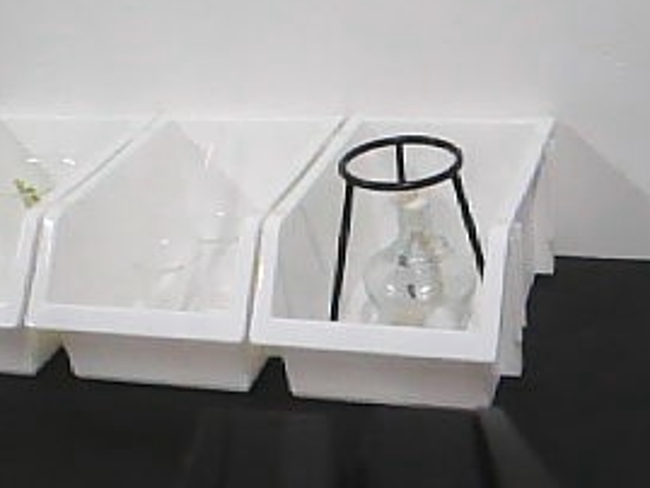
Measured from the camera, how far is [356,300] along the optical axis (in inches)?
31.26

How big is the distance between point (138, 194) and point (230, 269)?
9.3cm

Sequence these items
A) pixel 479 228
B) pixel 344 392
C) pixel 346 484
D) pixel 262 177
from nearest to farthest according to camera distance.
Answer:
pixel 346 484 → pixel 344 392 → pixel 479 228 → pixel 262 177

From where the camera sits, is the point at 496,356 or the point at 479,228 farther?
the point at 479,228

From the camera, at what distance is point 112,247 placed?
0.86 m

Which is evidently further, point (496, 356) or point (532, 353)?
point (532, 353)

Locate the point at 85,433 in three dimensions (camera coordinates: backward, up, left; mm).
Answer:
(-768, -120, 151)

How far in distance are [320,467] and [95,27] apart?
0.88m

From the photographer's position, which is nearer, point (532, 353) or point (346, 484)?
point (346, 484)

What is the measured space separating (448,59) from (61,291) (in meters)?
0.32

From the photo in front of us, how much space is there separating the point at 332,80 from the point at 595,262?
0.788 feet

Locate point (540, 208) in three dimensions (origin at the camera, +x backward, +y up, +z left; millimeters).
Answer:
(-835, 24, -152)

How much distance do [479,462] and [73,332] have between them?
698 mm

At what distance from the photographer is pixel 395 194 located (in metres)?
0.77

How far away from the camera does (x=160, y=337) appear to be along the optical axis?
756 mm

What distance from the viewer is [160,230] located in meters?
0.92

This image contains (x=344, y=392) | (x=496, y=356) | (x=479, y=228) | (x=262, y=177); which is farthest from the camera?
(x=262, y=177)

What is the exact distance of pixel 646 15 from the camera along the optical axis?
0.80 metres

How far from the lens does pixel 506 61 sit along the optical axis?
84.8 centimetres

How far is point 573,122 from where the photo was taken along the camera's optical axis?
0.85 metres

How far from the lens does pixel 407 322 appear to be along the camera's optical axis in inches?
31.51

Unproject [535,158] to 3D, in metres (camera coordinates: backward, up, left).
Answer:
(-0.793, 0.057, -0.141)

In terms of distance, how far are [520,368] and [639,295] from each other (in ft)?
0.42
